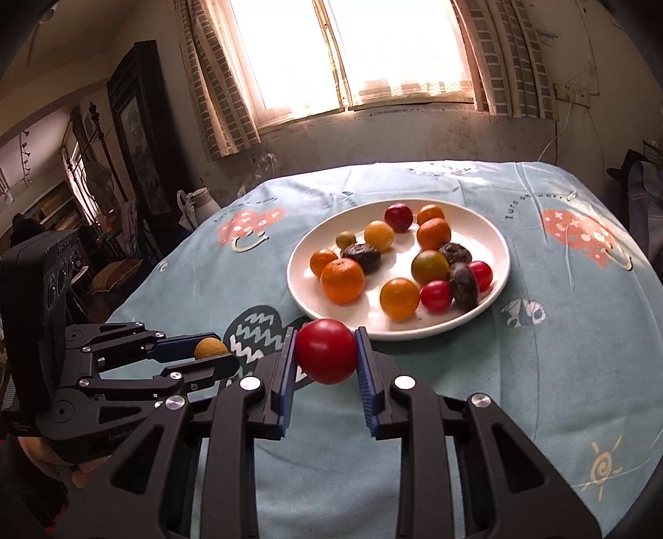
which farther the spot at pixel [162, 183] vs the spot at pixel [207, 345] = the spot at pixel [162, 183]
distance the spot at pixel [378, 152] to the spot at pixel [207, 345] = 1.078 m
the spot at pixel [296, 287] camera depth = 0.272 m
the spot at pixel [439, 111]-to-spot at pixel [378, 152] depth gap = 0.215 m
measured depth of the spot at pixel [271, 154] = 1.122 m
